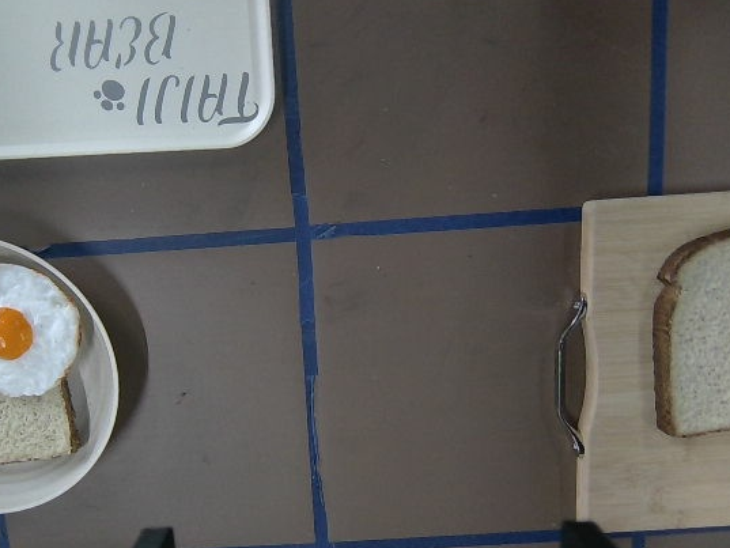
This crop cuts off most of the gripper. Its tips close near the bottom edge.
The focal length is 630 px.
1. Robot self-check: advance 400 millimeters in gripper direction; still short of the bread located at [702, 303]?
(A) No
(B) Yes
A
2. Which side would I find the bread located at [702, 303] on relative to my fingers, left or right?
(A) left
(B) right
B
